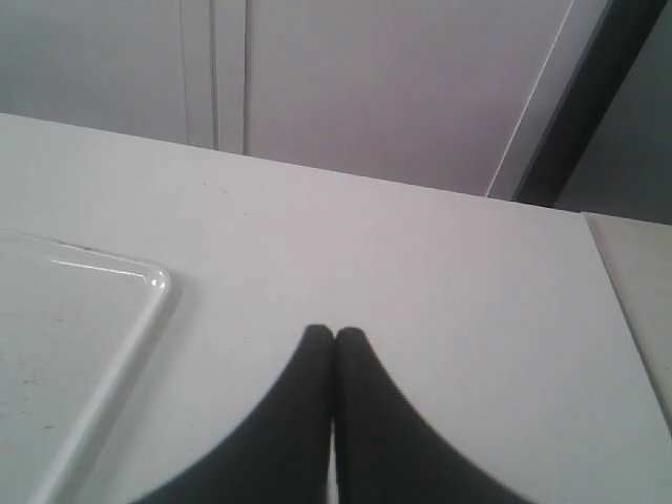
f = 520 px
Input: The spot at pixel <631, 29> is how far from the camera?
Output: 852 mm
Input: Quick check: how far is the spot at pixel <123, 93> from the spot at pixel <561, 95>?
Output: 895 mm
Input: Relative to the camera, is the spot at pixel <561, 95> nearer than the spot at pixel <126, 267>? Yes or no?
Output: no
Input: Tell me which of the spot at pixel <123, 93> and the spot at pixel <411, 194> is more distant from the lens.
Output: the spot at pixel <123, 93>
Input: What's the range from the camera to the spot at pixel <137, 468>?
Output: 352 mm
